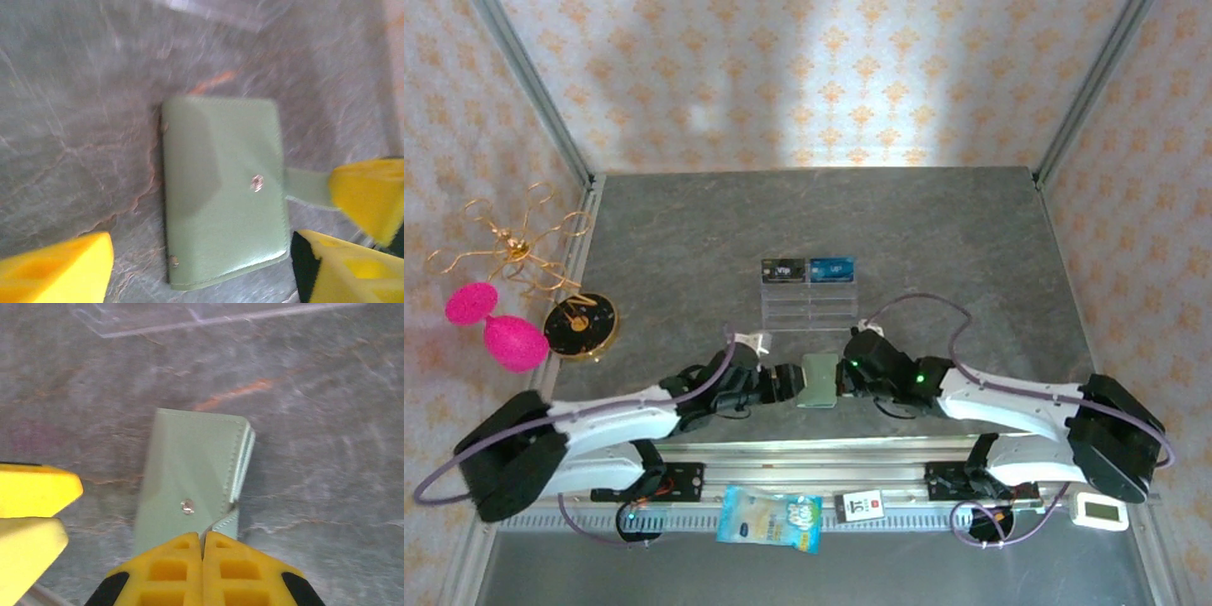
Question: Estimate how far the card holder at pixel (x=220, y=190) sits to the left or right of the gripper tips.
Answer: right: 0.010 meters

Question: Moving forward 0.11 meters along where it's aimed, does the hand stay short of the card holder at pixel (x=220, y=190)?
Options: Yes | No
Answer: No

